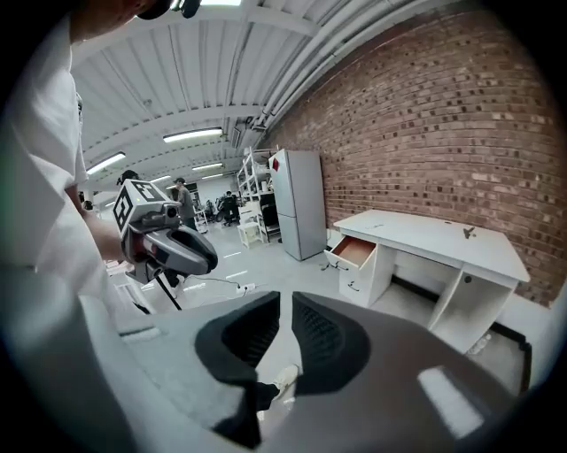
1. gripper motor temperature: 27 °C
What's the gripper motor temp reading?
27 °C
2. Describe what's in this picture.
A fisheye view past black gripper fingers into a workshop-like room with a white desk with an open drawer, a tall fridge-like cabinet, a brick wall, and a person in white at the left holding another gripper device.
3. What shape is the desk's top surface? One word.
Rectangular
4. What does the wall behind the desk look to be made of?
Reddish-brown brick
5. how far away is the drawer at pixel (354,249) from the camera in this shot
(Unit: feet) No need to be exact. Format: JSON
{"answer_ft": 3}
